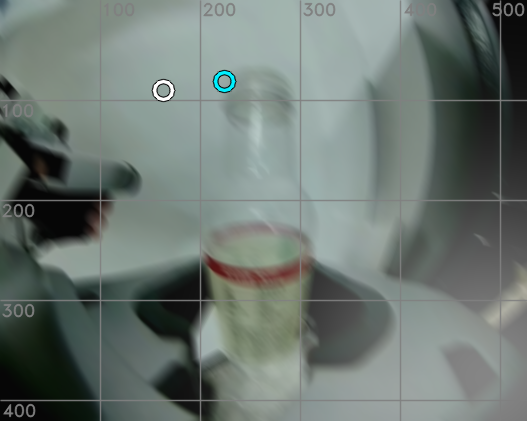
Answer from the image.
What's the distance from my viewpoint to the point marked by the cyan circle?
20.6 centimeters
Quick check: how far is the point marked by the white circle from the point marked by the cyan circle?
11.5 centimeters
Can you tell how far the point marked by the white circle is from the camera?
15.7 centimeters
